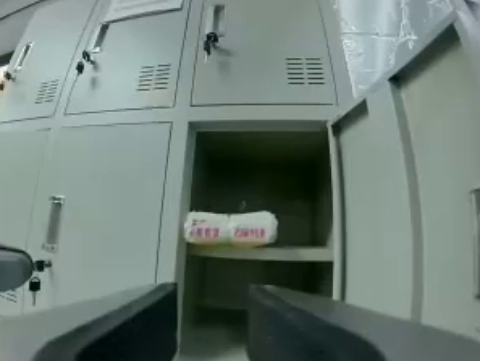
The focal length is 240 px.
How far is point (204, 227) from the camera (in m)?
0.356
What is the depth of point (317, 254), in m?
0.368
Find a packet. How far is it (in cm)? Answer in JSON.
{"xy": [238, 227], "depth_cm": 35.3}
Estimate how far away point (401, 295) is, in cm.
19.1
